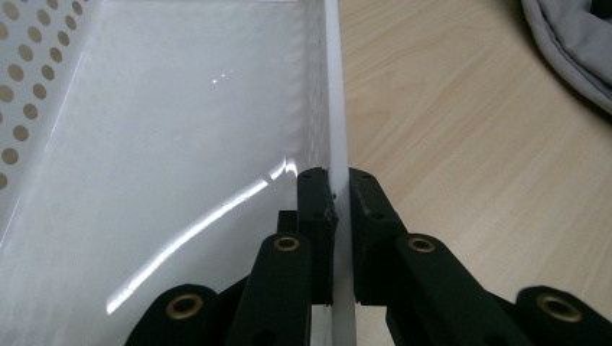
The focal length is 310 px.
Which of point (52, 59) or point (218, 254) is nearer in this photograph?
point (218, 254)

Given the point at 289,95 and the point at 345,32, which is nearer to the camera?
the point at 289,95

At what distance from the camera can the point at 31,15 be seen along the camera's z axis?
0.584ft

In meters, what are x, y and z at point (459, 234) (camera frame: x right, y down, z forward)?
(0.090, 0.036, 0.183)

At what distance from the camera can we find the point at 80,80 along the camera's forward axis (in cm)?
20.2

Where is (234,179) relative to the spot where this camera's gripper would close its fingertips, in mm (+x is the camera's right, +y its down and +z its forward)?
(-51, -4, 66)

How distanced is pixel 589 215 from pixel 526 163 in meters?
0.05

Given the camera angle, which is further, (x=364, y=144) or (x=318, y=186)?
(x=364, y=144)

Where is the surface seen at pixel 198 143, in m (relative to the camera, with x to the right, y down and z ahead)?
(-0.064, -0.018, 0.187)

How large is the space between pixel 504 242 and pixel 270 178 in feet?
0.47

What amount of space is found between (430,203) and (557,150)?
0.11 meters

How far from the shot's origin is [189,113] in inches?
7.69

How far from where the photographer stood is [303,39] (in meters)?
0.23

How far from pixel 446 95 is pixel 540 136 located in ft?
0.23

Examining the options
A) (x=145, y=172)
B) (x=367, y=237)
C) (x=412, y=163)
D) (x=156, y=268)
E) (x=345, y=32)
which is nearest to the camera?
(x=367, y=237)

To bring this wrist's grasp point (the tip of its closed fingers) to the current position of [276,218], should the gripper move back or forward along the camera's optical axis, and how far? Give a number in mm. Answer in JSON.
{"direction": "forward", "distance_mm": 59}

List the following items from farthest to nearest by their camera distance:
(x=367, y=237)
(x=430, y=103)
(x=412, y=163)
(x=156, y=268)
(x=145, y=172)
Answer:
(x=430, y=103) > (x=412, y=163) > (x=145, y=172) > (x=156, y=268) > (x=367, y=237)

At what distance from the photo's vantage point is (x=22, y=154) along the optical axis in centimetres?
17.3

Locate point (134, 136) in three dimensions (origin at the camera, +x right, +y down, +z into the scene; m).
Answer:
(-0.103, -0.022, 0.187)

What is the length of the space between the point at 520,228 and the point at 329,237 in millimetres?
167

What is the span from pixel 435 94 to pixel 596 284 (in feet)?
0.49

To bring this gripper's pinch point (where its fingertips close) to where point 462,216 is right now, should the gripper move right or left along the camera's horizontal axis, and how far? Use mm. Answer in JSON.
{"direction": "right", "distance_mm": 85}

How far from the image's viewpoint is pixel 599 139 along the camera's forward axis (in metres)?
0.22

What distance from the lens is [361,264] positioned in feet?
0.25

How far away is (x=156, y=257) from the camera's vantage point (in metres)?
0.16

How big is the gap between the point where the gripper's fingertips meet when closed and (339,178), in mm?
21

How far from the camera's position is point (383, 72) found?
230 mm
